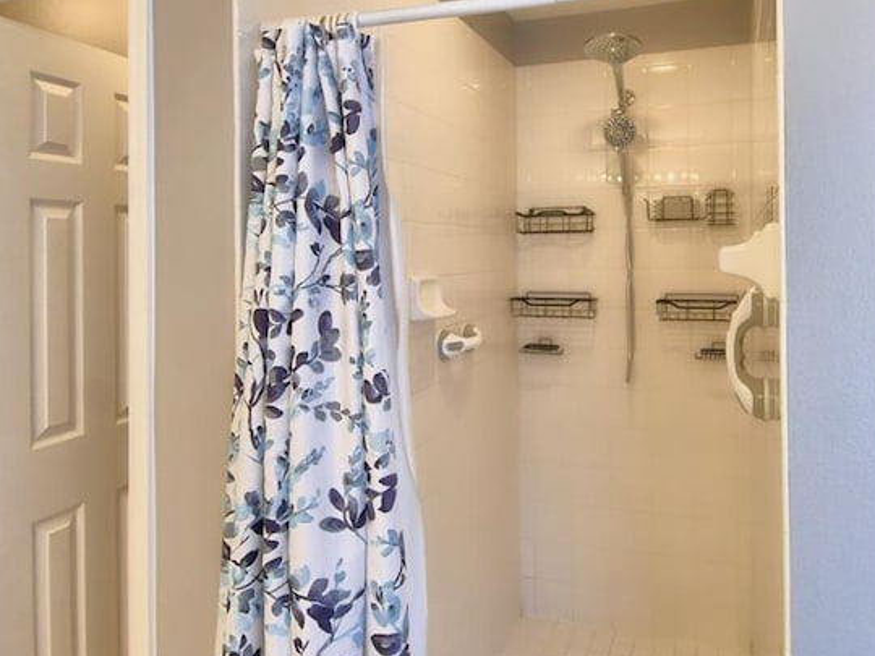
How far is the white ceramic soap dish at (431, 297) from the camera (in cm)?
171.7
